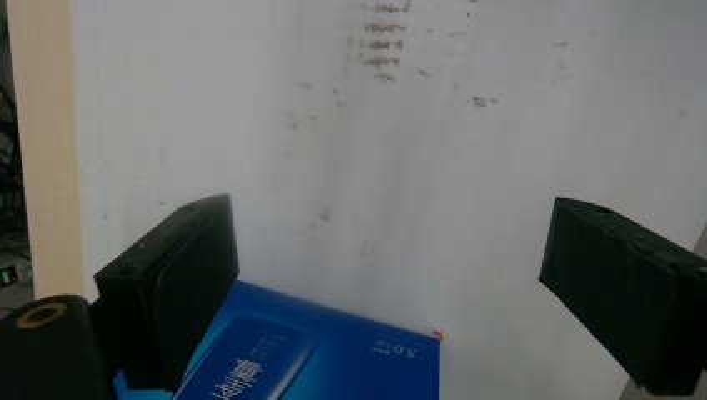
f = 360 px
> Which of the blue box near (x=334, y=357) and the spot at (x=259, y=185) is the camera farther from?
My answer is the spot at (x=259, y=185).
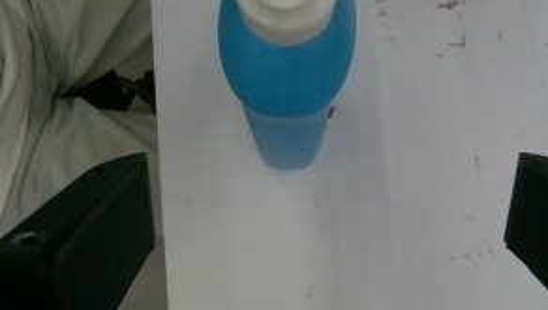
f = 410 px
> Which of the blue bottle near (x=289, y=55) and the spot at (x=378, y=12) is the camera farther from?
My answer is the spot at (x=378, y=12).
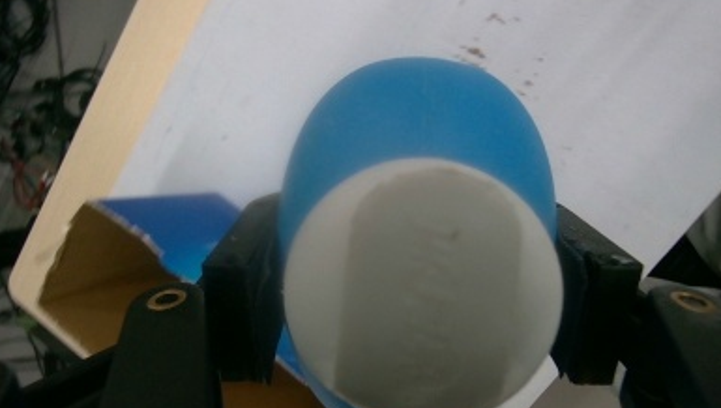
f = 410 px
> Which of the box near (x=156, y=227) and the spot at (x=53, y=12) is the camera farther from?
My answer is the spot at (x=53, y=12).
